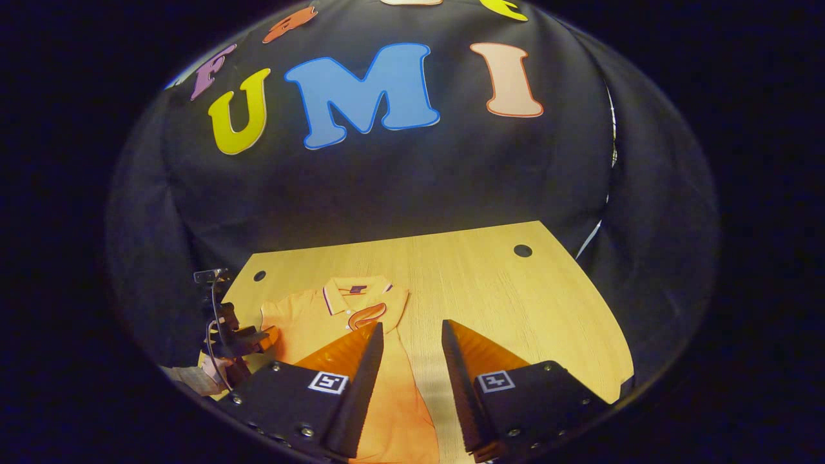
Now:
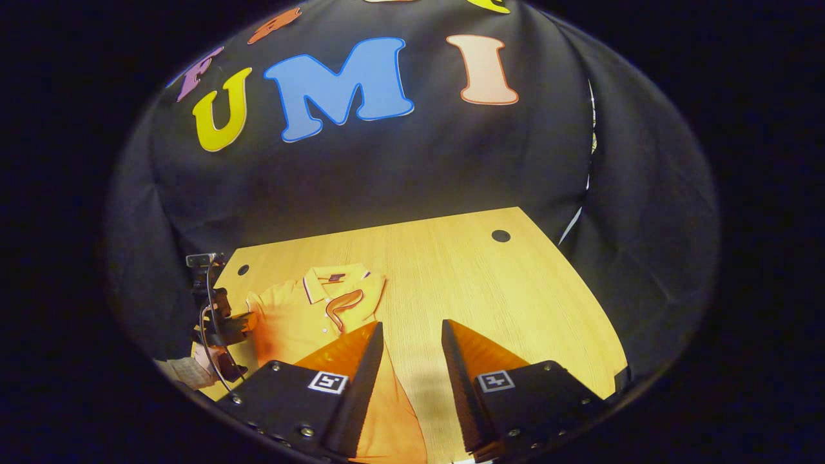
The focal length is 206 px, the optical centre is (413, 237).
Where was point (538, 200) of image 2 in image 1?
[559, 214]
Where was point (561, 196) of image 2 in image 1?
[581, 211]
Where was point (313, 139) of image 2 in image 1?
[337, 147]
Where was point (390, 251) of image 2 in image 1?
[412, 263]
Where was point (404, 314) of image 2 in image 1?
[426, 327]
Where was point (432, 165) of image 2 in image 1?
[456, 178]
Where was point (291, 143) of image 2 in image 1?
[314, 150]
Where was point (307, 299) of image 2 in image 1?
[327, 310]
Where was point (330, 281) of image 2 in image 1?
[352, 292]
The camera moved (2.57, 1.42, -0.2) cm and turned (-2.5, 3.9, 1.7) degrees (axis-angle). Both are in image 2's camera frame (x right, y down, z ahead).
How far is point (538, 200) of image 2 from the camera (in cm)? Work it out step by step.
In image 1: (559, 214)
Lens distortion: too large to triangulate
Depth by eye ≈ 63.7 cm
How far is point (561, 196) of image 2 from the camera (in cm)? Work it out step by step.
In image 1: (581, 211)
Lens distortion: too large to triangulate
Depth by eye ≈ 60.5 cm
